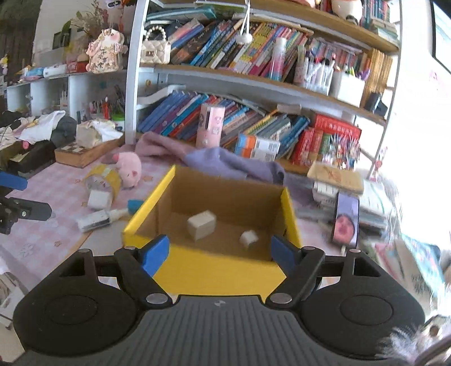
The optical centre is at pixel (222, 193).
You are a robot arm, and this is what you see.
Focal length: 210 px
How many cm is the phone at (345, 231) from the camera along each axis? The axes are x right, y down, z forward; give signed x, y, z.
31.6, 11.0, 44.5
